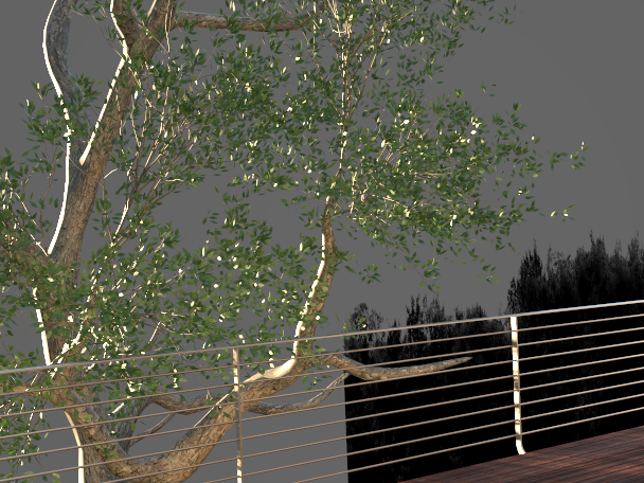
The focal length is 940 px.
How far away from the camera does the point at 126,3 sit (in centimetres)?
702

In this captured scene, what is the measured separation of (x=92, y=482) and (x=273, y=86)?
592 centimetres

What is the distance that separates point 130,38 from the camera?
1167 centimetres

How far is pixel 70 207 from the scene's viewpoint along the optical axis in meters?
12.2

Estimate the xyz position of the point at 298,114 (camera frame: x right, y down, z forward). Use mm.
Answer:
(-190, -1074, 8052)

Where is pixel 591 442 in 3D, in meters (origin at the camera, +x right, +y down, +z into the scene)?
(1.54, 1.16, 5.22)

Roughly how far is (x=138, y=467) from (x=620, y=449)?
7020mm

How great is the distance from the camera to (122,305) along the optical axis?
629 cm

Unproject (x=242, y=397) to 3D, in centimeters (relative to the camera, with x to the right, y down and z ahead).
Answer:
(-92, 184, 1133)

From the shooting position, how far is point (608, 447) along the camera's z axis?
16.6ft

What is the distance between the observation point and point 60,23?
13.9 metres

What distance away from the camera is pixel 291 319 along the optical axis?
25.4ft

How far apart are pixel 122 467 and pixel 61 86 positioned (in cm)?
547

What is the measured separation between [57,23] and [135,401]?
5402 mm

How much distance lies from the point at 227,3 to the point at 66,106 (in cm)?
158

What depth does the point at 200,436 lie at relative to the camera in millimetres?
11286

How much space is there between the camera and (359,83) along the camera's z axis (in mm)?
8476
